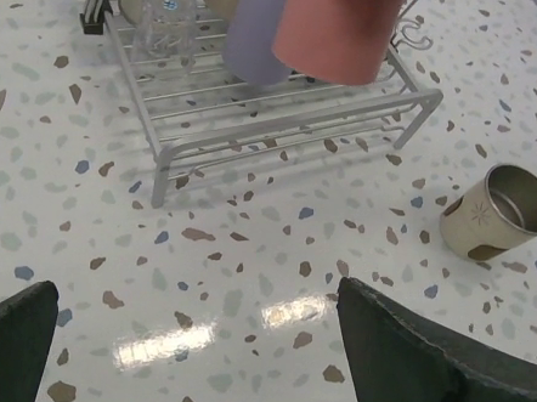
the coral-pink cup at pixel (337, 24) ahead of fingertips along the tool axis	195 mm
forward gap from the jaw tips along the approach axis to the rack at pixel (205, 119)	329 mm
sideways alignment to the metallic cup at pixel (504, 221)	right: 262 mm
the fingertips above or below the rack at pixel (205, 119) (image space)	below
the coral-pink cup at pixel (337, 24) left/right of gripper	right
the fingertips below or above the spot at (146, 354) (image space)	above
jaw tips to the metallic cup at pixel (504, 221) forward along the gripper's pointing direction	191 mm
